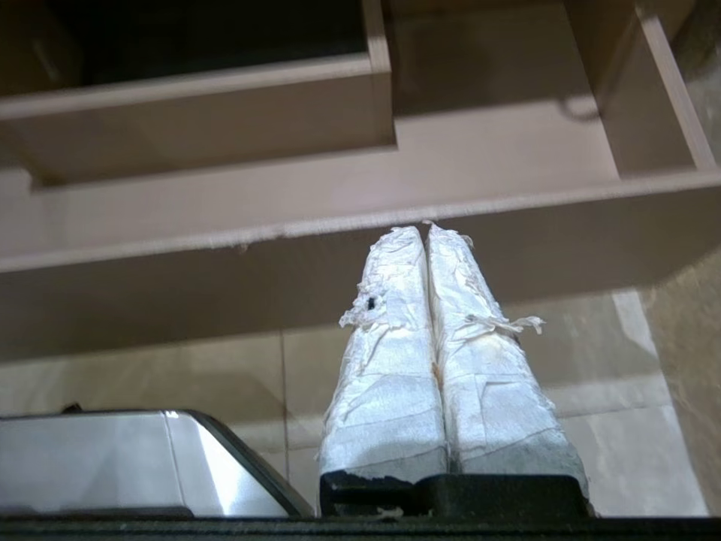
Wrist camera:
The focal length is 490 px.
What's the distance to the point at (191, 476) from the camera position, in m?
0.474

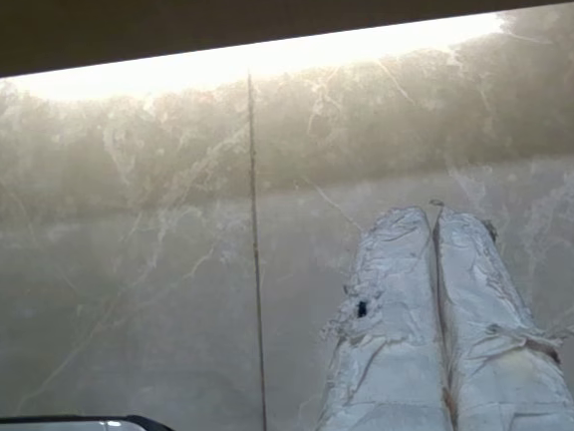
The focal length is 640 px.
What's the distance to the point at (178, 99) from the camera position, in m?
0.910

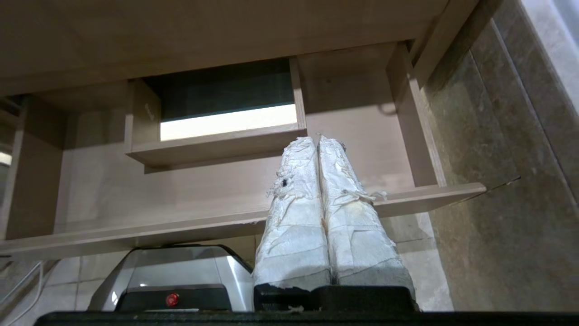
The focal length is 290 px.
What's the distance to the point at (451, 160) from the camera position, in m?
0.729

